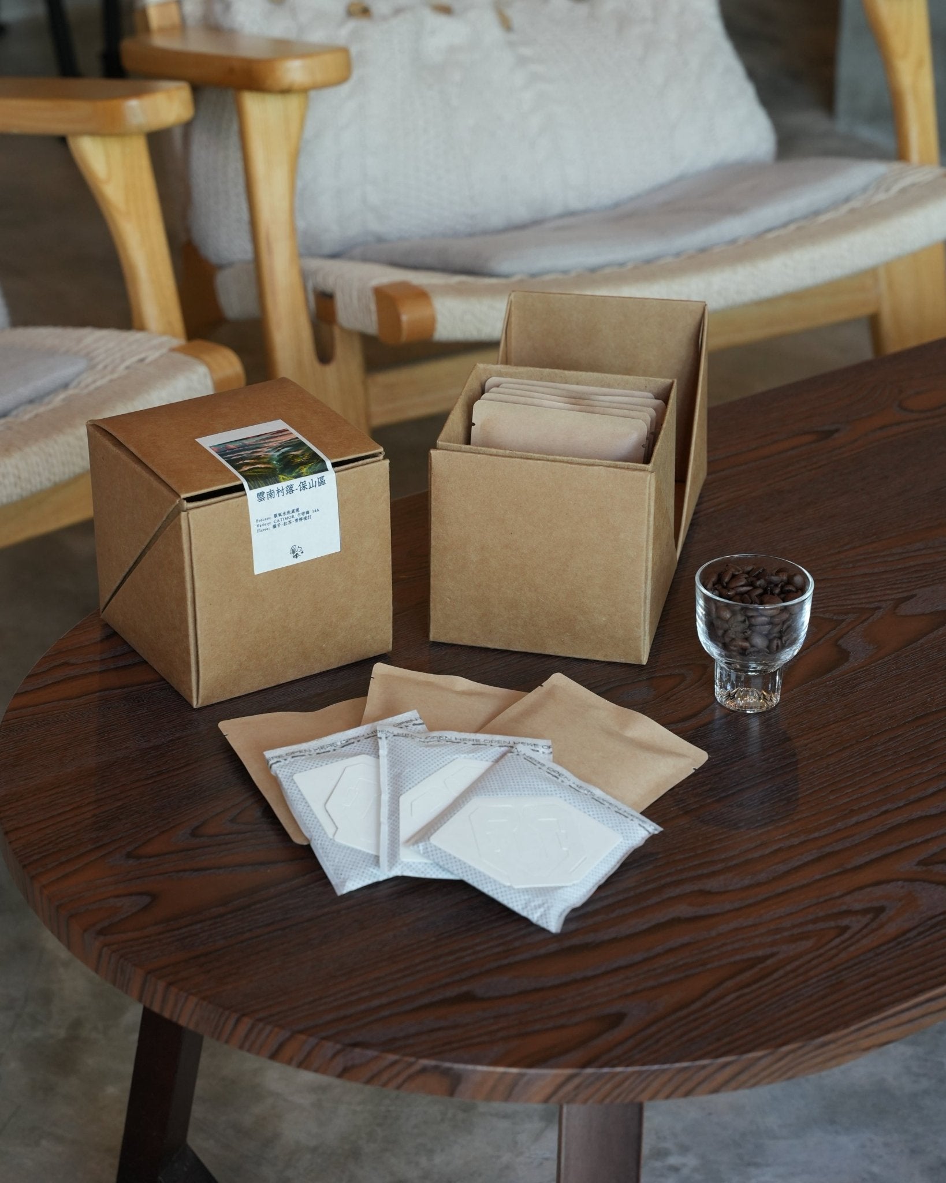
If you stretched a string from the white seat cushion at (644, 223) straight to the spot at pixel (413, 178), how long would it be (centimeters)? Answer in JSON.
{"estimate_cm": 24.6}
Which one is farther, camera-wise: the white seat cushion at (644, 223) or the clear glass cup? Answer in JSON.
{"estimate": "white seat cushion"}
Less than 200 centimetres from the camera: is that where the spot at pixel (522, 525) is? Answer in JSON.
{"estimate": true}
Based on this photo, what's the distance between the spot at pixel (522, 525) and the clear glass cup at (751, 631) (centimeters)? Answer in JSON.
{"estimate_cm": 14.0}
